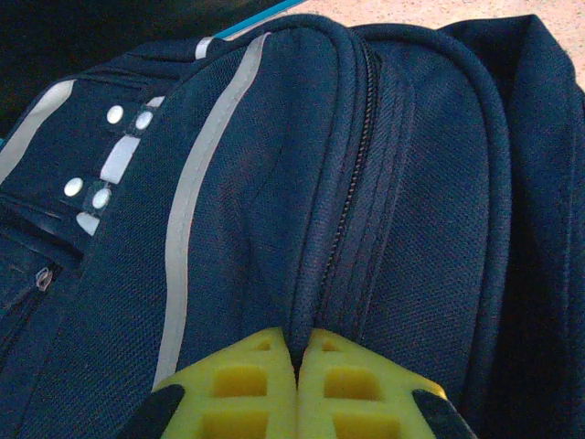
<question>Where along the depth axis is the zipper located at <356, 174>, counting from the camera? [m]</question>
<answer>Estimated at 0.094 meters.</answer>
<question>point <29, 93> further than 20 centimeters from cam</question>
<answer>yep</answer>
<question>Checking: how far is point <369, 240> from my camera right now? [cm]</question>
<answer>Approximately 9.4 centimeters.</answer>
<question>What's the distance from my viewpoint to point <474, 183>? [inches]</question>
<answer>Point <474, 183> sits about 4.0 inches away.</answer>
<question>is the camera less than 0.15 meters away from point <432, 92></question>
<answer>yep</answer>
